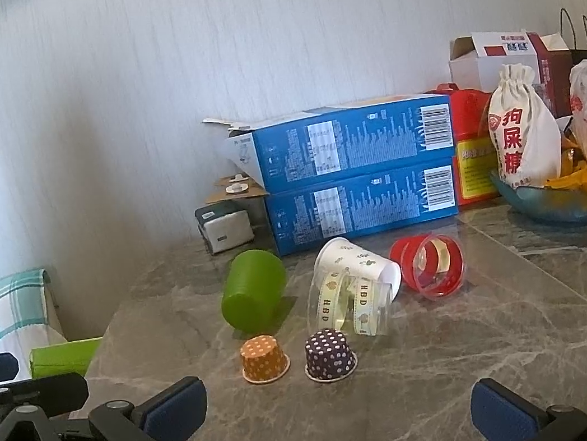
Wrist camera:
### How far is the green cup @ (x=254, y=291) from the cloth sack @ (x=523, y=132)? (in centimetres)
I get 42.1 centimetres.

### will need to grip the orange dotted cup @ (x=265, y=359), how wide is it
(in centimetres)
Around 4.2 centimetres, I'd say.

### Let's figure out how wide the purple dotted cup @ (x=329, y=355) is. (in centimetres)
Close to 4.6 centimetres.

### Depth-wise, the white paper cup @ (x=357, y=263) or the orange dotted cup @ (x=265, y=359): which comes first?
Going with the orange dotted cup.

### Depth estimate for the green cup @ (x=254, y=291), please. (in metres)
Approximately 0.454 metres.

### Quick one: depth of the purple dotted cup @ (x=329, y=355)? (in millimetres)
The depth is 364 millimetres.

